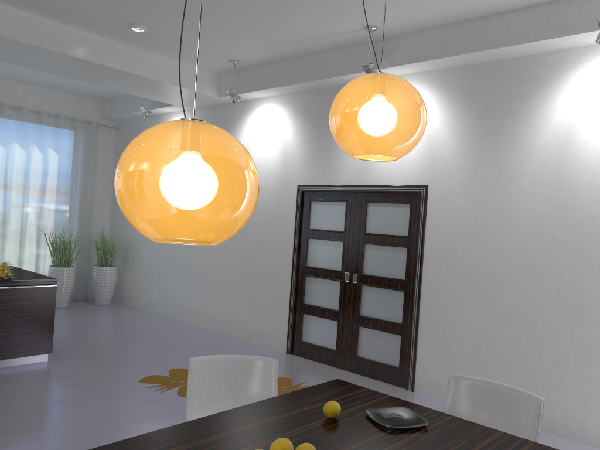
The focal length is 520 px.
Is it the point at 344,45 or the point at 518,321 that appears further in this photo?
the point at 344,45

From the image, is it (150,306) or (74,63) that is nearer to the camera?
(74,63)

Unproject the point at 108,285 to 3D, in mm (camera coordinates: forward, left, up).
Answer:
(8650, 3185, -1010)

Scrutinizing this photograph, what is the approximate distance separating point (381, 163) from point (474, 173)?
1046 mm

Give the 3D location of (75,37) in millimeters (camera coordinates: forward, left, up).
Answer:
(5530, 2385, 1993)

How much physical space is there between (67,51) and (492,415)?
524 cm

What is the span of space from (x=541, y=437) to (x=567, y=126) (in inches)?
100

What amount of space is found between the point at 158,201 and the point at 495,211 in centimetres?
410

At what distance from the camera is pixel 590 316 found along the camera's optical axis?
4137mm

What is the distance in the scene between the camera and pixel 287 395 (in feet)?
8.01

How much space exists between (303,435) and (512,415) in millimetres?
1315

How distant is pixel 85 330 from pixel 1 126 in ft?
11.6

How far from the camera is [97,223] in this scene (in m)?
9.25

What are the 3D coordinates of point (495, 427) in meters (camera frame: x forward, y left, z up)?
(2.74, -1.03, -1.07)

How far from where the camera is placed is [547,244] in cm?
438

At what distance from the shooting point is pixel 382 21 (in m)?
4.79

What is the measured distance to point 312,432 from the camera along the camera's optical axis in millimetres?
2031

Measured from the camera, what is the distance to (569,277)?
168 inches

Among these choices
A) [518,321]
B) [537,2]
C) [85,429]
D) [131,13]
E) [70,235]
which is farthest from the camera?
[70,235]

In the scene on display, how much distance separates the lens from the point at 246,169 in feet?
4.08

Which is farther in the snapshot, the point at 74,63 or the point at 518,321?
the point at 74,63

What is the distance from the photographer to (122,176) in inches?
47.2

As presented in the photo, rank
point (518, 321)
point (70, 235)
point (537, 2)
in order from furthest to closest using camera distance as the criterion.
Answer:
point (70, 235), point (518, 321), point (537, 2)
